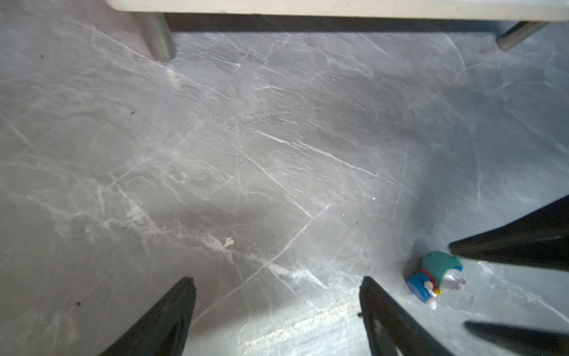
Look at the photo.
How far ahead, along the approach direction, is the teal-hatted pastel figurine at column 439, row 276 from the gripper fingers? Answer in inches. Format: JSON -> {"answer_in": 1.8}
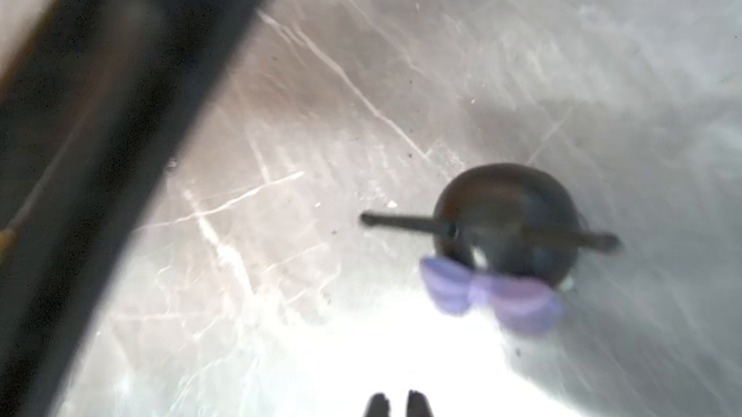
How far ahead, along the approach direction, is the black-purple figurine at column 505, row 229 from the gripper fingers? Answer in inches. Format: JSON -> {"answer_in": 0.7}
